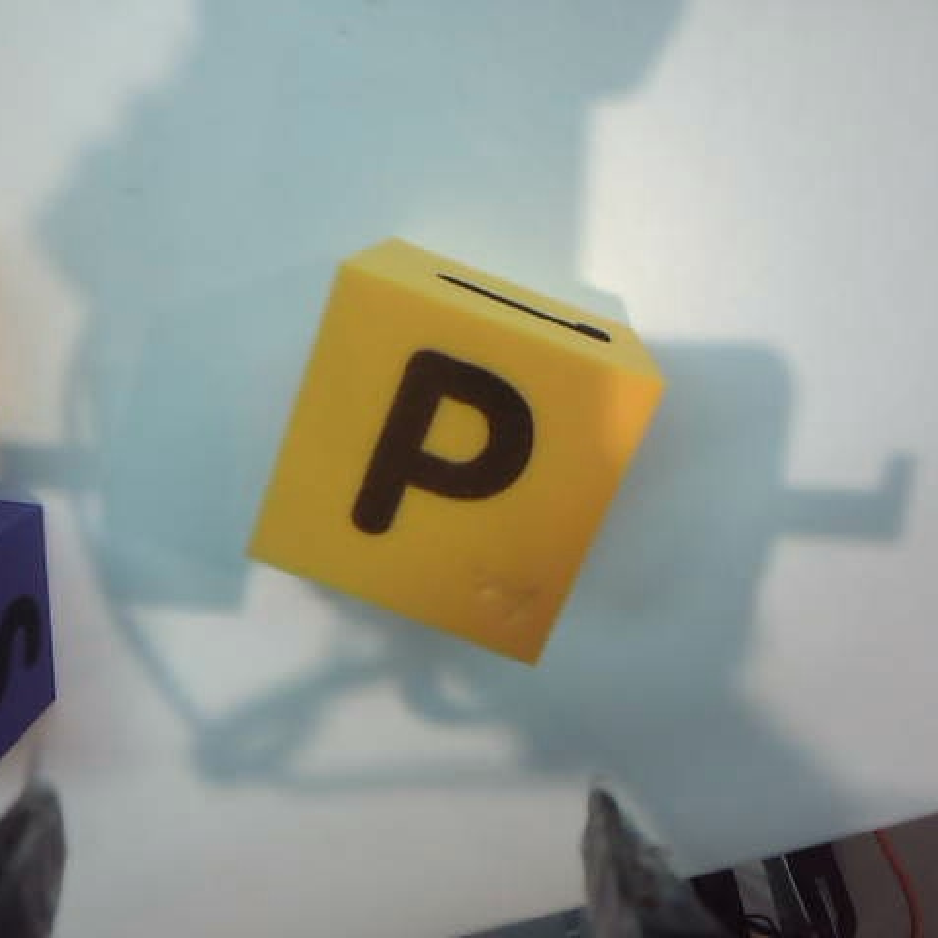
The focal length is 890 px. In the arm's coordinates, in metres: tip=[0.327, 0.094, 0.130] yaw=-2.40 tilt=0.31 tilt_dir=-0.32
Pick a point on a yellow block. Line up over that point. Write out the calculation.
Yellow block: pixel (473, 415)
Where the gripper would land: (402, 611)
Error right in the picture ≈ 0.010 m
Error up in the picture ≈ 0.033 m
Picture right, in the arm's axes = (cos(yaw), sin(yaw)) = (cos(-2.40), sin(-2.40)) = (-0.737, -0.675)
Picture up, in the arm's axes = (-sin(yaw), cos(yaw)) = (0.675, -0.737)
Move = error right × picture right + error up × picture up = 0.010 × (-0.737, -0.675) + 0.033 × (0.675, -0.737) = (0.015, -0.031) m
New position = tip + move = (0.327, 0.094) + (0.015, -0.031) = (0.342, 0.063) m
Distance to move = √(0.015² + (-0.031)²) = 0.034 m
Lined up before the move (within 0.02 m)? 0.034 ≥ 0.02, so no
